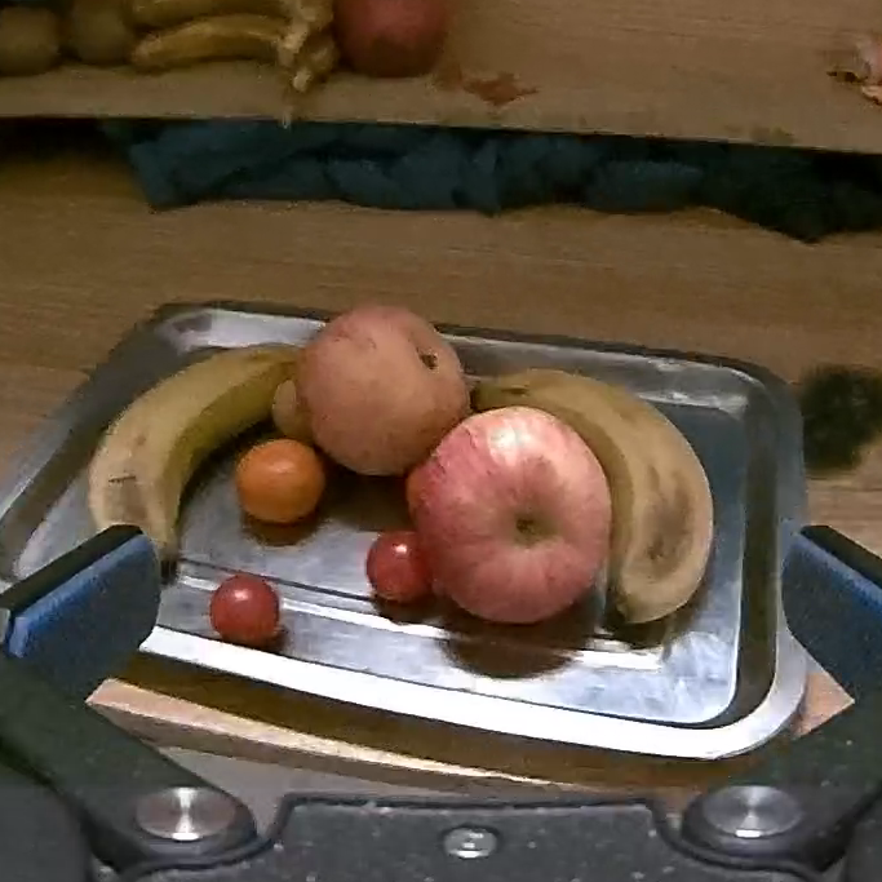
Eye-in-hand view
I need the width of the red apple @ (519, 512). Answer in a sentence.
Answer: I'd put it at 2.5 in.
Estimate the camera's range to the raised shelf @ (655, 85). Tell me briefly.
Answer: Around 22.0 in.
